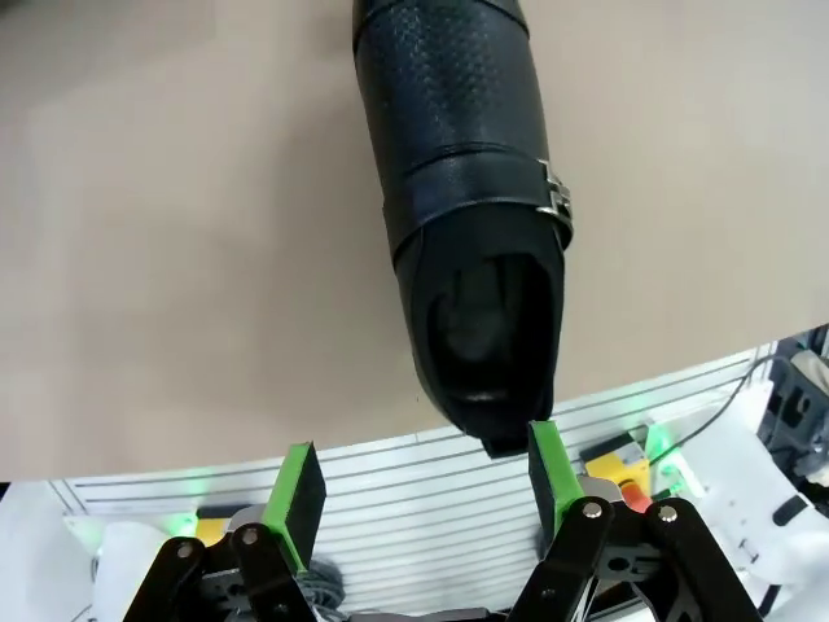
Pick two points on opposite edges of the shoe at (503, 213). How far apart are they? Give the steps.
Real span ≈ 7.5 cm
Opposite edges: (387, 236), (569, 201)
Span in pixels = √((569 - 387)² + (236 - 201)²) = 185 px
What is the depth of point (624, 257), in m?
0.285
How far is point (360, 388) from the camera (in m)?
0.301
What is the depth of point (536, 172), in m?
0.171
